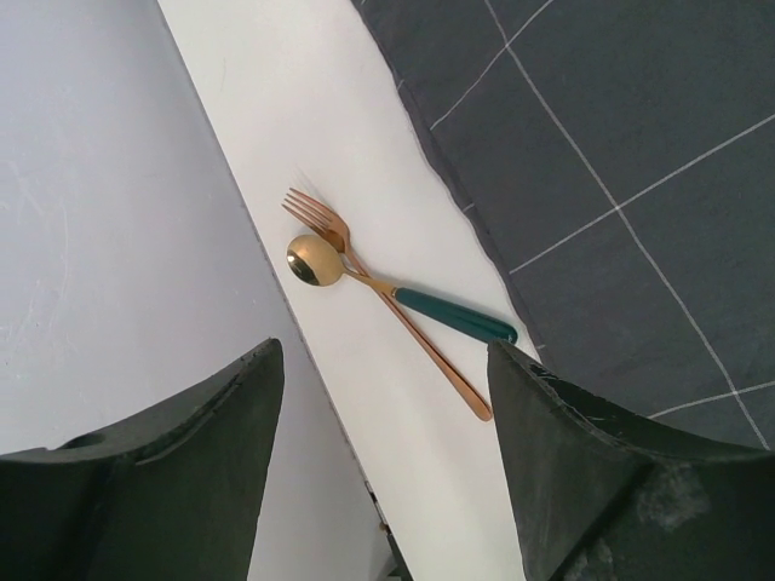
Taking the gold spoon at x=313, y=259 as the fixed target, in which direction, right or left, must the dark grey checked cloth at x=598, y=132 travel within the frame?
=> Left
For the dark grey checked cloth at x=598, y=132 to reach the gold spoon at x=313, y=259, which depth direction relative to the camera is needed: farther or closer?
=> Farther
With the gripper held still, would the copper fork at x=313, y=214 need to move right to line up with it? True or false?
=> True
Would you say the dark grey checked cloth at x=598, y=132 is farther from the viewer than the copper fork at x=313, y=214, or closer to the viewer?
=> Closer
